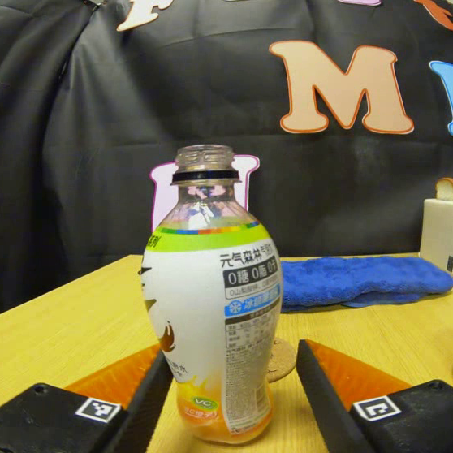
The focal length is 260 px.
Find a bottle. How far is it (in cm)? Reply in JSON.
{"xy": [209, 269], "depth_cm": 8.8}
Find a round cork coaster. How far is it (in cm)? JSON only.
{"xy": [282, 356], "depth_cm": 21.8}
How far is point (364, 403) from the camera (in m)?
0.066
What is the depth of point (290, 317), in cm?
31.1
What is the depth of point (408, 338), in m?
0.218
